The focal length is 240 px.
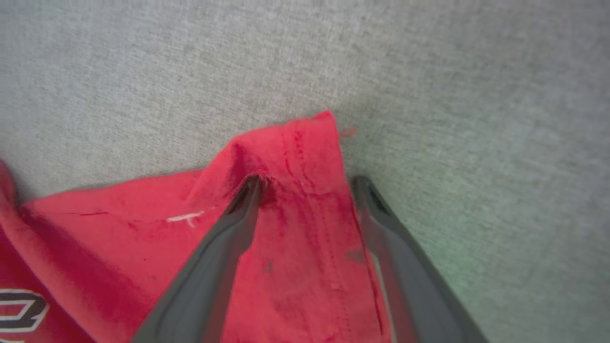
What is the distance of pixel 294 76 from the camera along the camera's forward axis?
0.087 m

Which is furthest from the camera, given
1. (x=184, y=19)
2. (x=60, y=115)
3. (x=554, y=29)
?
(x=60, y=115)

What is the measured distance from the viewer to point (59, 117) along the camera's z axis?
121 millimetres

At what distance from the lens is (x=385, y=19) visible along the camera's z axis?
78 millimetres

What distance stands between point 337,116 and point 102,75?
11.4 cm

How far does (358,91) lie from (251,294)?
0.107 m

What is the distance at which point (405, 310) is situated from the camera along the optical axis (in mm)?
59

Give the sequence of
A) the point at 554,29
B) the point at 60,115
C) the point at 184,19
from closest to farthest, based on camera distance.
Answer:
the point at 554,29 < the point at 184,19 < the point at 60,115

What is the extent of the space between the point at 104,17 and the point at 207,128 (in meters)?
0.073

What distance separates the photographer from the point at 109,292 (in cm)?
13.7

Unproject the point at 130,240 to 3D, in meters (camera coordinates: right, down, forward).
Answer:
(-0.096, 0.040, 0.126)

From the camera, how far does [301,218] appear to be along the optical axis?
0.330ft

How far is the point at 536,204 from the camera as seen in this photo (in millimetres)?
78

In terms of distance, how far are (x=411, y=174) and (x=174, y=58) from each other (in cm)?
10.7

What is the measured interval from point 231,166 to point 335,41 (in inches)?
2.40

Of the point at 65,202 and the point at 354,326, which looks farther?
the point at 65,202

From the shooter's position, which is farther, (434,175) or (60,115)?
(60,115)

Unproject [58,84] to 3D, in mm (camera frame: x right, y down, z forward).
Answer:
(-130, -44, 117)

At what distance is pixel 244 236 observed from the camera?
0.267 ft

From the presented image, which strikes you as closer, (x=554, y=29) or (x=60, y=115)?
(x=554, y=29)

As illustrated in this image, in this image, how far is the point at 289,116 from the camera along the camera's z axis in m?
0.091

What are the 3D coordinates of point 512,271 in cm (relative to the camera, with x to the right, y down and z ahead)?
(8.0, 4.0, 8.4)

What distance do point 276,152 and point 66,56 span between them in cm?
12.5
